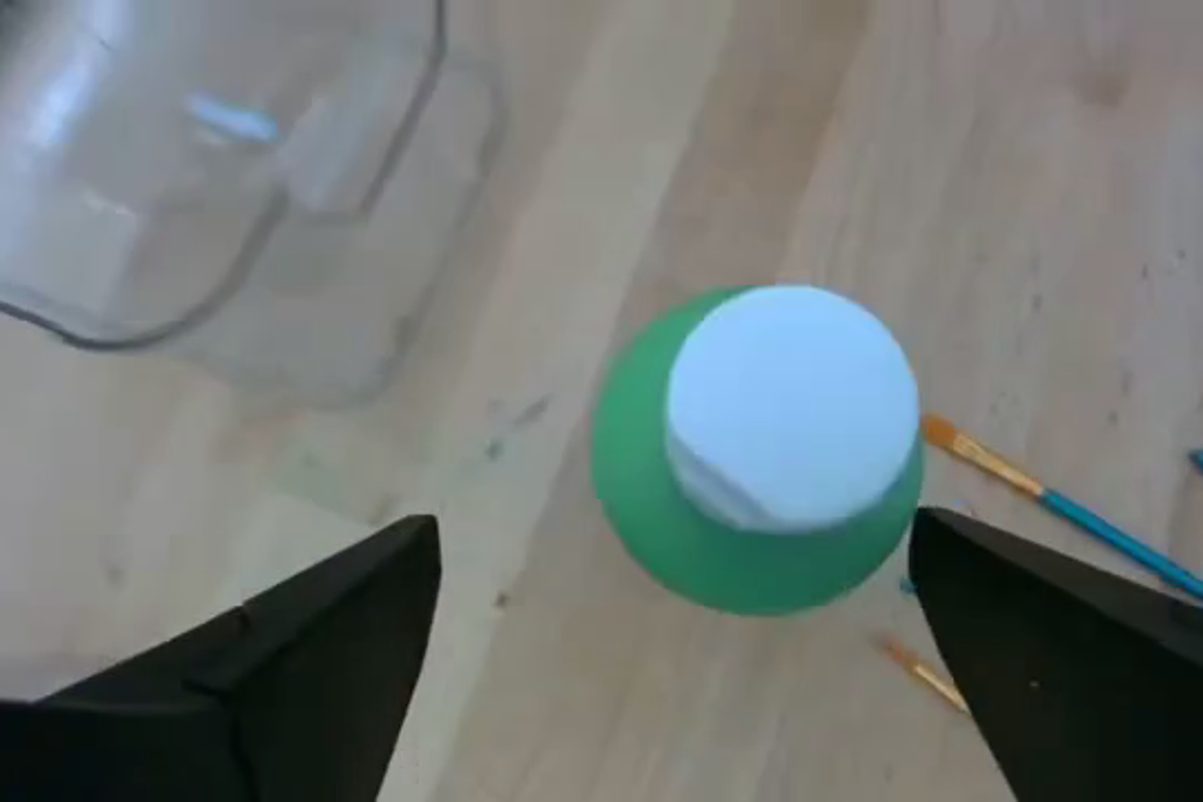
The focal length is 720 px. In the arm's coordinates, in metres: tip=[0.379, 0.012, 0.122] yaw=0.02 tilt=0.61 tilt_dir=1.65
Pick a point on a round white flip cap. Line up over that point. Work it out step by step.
Round white flip cap: pixel (791, 390)
Spot straight below the gripper: (670, 534)
Error right in the image ≈ 0.014 m
Error up in the image ≈ 0.015 m
Image right, in the arm's axes = (cos(yaw), sin(yaw)) = (cos(0.02), sin(0.02)) = (1.000, 0.020)
Image up, in the arm's axes = (-sin(yaw), cos(yaw)) = (-0.020, 1.000)
Move = error right × image right + error up × image up = 0.014 × (1.000, 0.020) + 0.015 × (-0.020, 1.000) = (0.014, 0.015) m
New position = tip + move = (0.379, 0.012) + (0.014, 0.015) = (0.393, 0.027) m
Distance to move = √(0.014² + 0.015²) = 0.021 m
Lined up before moving (within 0.02 m)? 0.021 ≥ 0.02, so no
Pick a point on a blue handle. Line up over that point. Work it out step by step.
Blue handle: pixel (1155, 560)
Spot straight below the gripper: (670, 534)
Error right in the image ≈ 0.152 m
Error up in the image ≈ 0.001 m
Image right, in the arm's axes = (cos(yaw), sin(yaw)) = (cos(0.02), sin(0.02)) = (1.000, 0.020)
Image up, in the arm's axes = (-sin(yaw), cos(yaw)) = (-0.020, 1.000)
Move = error right × image right + error up × image up = 0.152 × (1.000, 0.020) + 0.001 × (-0.020, 1.000) = (0.152, 0.004) m
New position = tip + move = (0.379, 0.012) + (0.152, 0.004) = (0.531, 0.016) m
Distance to move = √(0.152² + 0.004²) = 0.152 m
Lined up before moving (within 0.02 m)? 0.152 ≥ 0.02, so no
